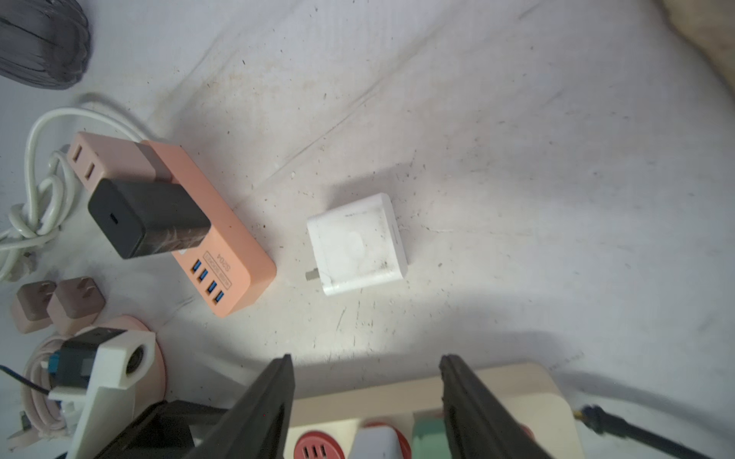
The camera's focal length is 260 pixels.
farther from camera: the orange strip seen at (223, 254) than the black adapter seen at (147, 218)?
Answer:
yes
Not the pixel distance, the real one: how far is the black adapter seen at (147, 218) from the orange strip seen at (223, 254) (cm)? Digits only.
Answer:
5.4
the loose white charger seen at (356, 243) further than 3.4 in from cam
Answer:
yes
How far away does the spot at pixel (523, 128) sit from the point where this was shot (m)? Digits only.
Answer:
0.166
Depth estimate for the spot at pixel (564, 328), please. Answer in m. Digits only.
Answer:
0.162
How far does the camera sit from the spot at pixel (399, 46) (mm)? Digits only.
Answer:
186
